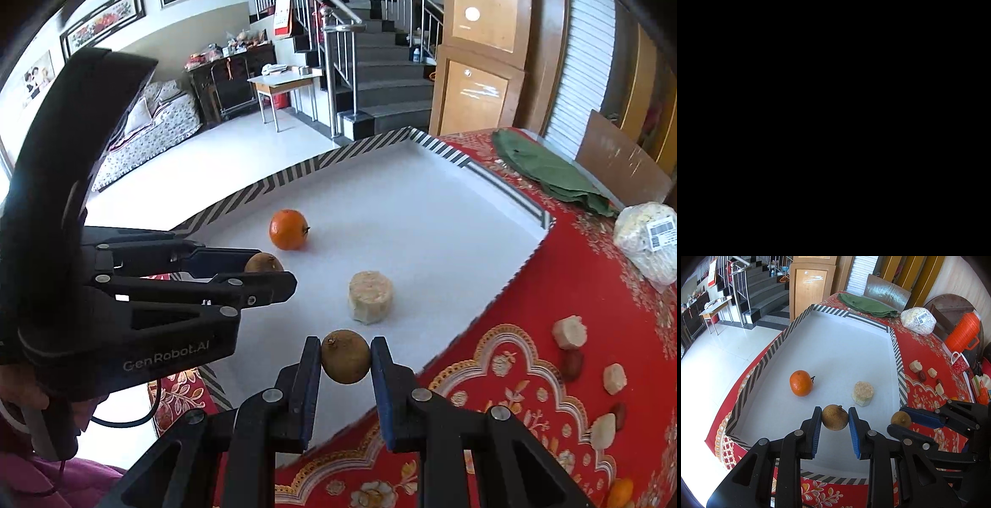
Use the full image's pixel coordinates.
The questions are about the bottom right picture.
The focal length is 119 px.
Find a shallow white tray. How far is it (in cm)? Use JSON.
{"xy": [897, 364], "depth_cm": 21.2}
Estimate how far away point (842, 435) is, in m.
0.152
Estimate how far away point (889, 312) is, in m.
0.363
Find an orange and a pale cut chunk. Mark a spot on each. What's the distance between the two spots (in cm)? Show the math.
Orange: pixel (801, 383), depth ~ 14.6 cm
Pale cut chunk: pixel (863, 393), depth ~ 16.8 cm
Gap across the image ~ 8.4 cm
Depth gap = 16.8 - 14.6 = 2.2 cm
Total distance = sqrt(gap across the image**2 + depth gap**2) = sqrt(8.4**2 + 2.2**2) = 8.7 cm
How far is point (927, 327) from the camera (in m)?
0.341
